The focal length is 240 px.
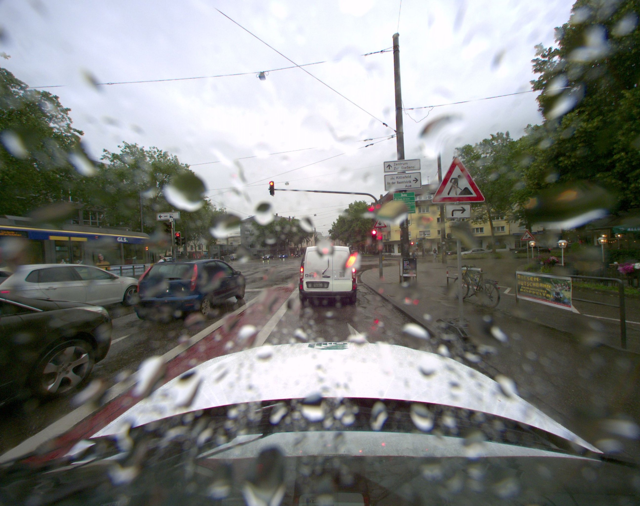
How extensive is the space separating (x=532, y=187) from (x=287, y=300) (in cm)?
1982

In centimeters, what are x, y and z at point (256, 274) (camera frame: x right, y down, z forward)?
(-519, 175, 1828)

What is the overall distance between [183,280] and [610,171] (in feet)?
64.9

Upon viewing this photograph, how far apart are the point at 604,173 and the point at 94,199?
58673 millimetres

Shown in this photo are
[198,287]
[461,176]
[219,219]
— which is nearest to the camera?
[461,176]

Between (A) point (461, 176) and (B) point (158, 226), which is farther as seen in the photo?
(B) point (158, 226)

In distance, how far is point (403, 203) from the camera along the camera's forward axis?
11.4 m

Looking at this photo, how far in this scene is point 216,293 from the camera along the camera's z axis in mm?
6188

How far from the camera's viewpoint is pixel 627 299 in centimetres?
899

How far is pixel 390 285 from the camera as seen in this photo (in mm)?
11085

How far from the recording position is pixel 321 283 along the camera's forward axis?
22.8 ft

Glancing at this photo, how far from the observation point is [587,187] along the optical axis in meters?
14.3

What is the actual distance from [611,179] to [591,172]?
1.85m

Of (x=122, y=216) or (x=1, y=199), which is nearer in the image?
(x=1, y=199)

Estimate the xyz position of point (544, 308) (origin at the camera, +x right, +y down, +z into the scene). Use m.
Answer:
(6.30, 1.61, 6.87)

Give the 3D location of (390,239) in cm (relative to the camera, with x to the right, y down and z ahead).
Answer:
(328, -60, 1180)

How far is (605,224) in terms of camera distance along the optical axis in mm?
19040

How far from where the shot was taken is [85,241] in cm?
1194

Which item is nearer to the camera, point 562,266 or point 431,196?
point 431,196

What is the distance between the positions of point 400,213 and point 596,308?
712cm

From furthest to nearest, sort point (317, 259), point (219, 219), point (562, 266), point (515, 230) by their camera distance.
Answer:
point (219, 219) → point (515, 230) → point (562, 266) → point (317, 259)

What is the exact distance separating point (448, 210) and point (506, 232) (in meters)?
59.7

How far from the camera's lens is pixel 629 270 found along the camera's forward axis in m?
9.25
